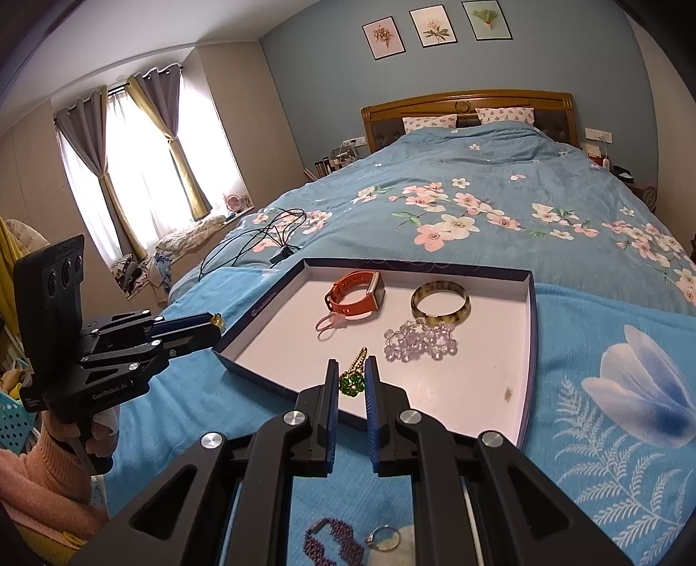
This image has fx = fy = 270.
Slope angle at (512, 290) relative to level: 63 degrees
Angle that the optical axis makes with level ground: 32 degrees
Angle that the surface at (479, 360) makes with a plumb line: 90 degrees
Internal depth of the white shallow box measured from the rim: 2.4 cm
